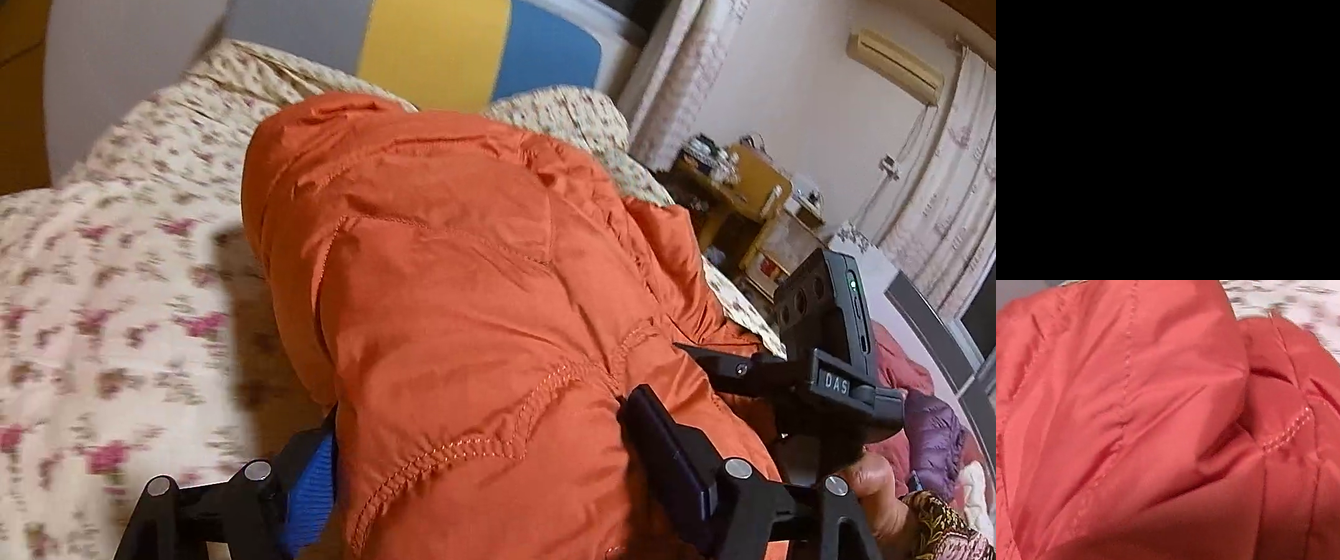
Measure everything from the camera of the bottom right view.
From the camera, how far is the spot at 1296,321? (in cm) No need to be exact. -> about 28 centimetres
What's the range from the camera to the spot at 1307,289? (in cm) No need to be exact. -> about 30 centimetres
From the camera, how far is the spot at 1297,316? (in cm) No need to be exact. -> about 28 centimetres
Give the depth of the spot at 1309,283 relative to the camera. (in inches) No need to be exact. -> about 12 inches
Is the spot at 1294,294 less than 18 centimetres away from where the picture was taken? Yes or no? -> no
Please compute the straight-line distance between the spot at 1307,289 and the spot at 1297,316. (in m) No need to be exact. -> about 0.05 metres
